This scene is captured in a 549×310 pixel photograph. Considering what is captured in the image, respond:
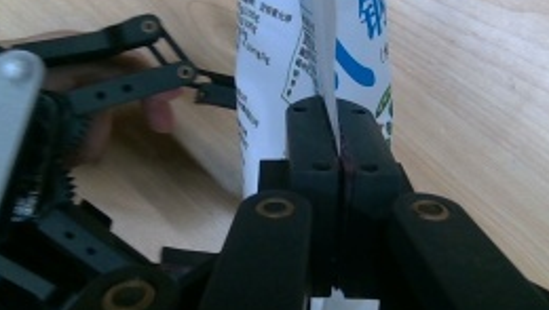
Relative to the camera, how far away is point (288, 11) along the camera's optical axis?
0.130 meters

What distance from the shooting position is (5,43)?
0.639 feet

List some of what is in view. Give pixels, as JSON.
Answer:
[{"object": "white pouch", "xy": [311, 3]}]

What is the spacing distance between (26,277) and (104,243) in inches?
1.11

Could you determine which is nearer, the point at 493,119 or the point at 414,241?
the point at 414,241

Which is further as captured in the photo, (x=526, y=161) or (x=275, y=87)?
(x=526, y=161)

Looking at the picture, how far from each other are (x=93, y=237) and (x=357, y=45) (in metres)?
0.122

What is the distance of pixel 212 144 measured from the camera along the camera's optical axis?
26.6 cm

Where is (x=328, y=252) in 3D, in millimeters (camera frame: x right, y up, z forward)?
(10, -17, 85)

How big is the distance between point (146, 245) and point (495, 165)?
0.202 m

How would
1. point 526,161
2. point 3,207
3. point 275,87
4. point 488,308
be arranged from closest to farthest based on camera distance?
point 488,308 < point 275,87 < point 3,207 < point 526,161

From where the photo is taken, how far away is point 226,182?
0.874ft

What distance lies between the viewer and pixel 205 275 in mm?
72

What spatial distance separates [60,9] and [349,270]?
25.8cm

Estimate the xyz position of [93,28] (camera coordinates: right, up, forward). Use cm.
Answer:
(-10.7, 7.5, 26.9)

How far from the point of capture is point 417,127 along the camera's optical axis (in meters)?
0.253

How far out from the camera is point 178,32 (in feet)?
0.868

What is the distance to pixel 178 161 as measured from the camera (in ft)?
0.883
